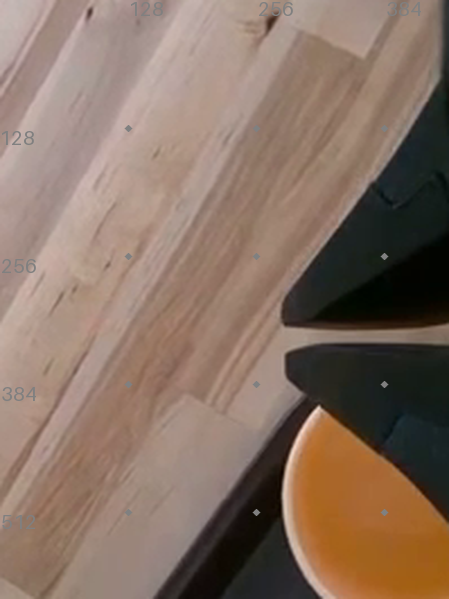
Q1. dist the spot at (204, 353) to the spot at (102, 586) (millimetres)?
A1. 117

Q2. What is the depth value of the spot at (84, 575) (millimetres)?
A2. 320

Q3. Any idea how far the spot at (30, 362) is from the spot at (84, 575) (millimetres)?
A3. 104

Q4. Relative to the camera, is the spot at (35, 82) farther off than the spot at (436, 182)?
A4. Yes

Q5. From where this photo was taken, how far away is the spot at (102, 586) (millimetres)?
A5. 318

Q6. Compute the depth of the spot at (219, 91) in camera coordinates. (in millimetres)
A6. 359

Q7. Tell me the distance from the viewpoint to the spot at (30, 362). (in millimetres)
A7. 346

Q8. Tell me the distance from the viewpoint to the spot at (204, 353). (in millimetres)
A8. 333

